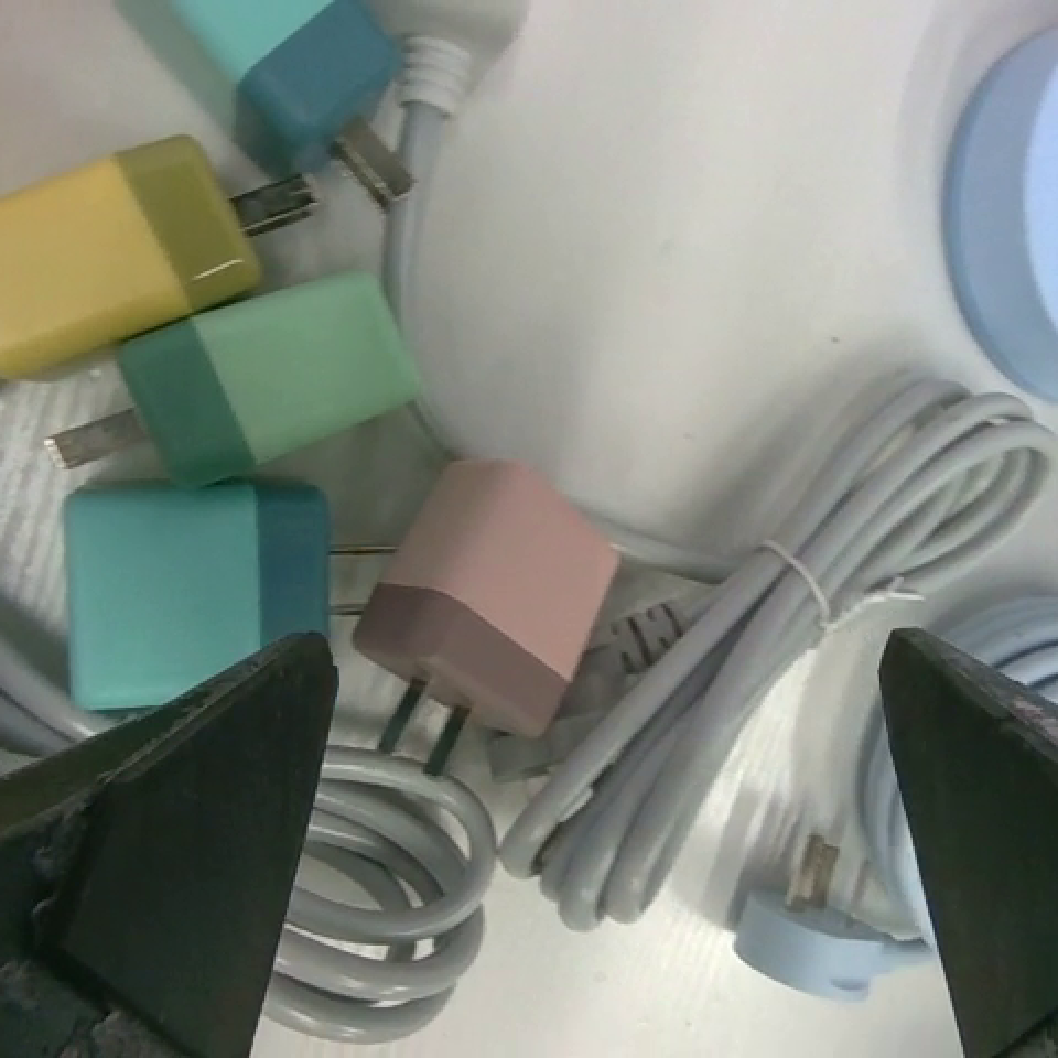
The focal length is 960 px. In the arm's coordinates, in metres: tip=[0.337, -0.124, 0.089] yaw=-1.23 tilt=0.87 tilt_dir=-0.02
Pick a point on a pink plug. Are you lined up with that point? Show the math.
Pink plug: at (486, 596)
Going straight down, the gripper lands at: (523, 610)
Gap right in the image ≈ -0.008 m
Gap up in the image ≈ 0.004 m
Image right, in the arm's axes = (cos(yaw), sin(yaw)) = (cos(-1.23), sin(-1.23)) = (0.334, -0.942)
Image up, in the arm's axes = (-sin(yaw), cos(yaw)) = (0.942, 0.334)
Move = gap right × image right + gap up × image up = -0.008 × (0.334, -0.942) + 0.004 × (0.942, 0.334) = (0.001, 0.009) m
Goal = tip + move = (0.337, -0.124) + (0.001, 0.009) = (0.338, -0.115) m
Length of the move = √(0.001² + 0.009²) = 0.009 m
Lined up (within 0.02 m)? 0.009 < 0.02, so yes
